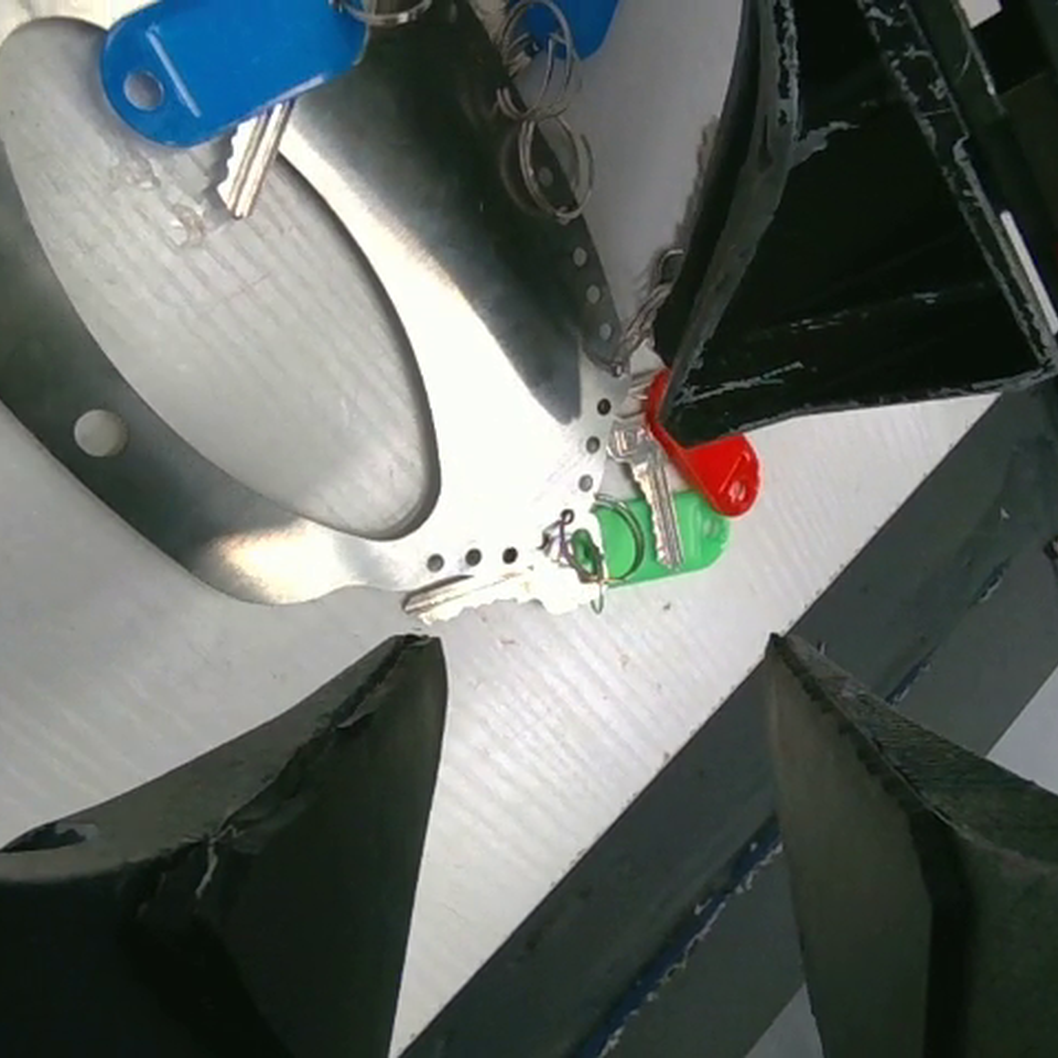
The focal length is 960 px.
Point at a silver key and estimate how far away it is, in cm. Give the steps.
Pixel: (263, 131)
Edges: (234, 216), (265, 111)
Apparent span = √((265 − 234)² + (216 − 111)²) = 109 px
Actual span ≈ 2.1 cm
Depth = focal length × actual span ÷ apparent span = 960 × 2.1 ÷ 109 = 18.5 cm
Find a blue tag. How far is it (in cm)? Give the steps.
Pixel: (203, 60)
Edges: (102, 73), (340, 73)
Apparent span = 340 − 102 = 238 px
Actual span ≈ 4.1 cm
Depth = focal length × actual span ÷ apparent span = 960 × 4.1 ÷ 238 = 16.5 cm
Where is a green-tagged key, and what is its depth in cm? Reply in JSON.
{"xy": [633, 567], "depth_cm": 25.7}
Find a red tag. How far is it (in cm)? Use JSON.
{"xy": [717, 474], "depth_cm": 25.8}
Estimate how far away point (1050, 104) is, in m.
0.13
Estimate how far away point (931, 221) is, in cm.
15.1
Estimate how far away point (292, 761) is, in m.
0.09
